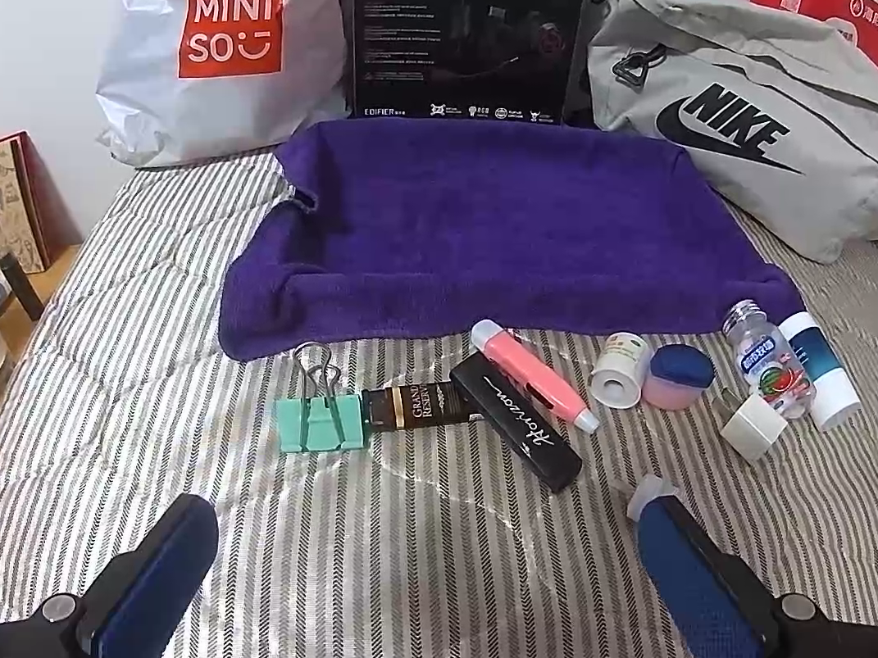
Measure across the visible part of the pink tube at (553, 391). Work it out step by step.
True size ≈ 8.8 cm
Endpoints: (475, 326), (597, 427)
Size in pixels = √((597 − 475)² + (427 − 326)²) = 158 px
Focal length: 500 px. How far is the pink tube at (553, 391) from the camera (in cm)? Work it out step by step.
Distance = focal length × true size / size in pixels = 500 × 8.8 / 158 = 27.8 cm
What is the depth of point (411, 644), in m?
0.182
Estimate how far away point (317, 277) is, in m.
0.265
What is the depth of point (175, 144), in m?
0.386
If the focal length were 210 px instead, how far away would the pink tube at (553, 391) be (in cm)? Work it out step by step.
Distance = focal length × true size / size in pixels = 210 × 8.8 / 158 = 11.7 cm
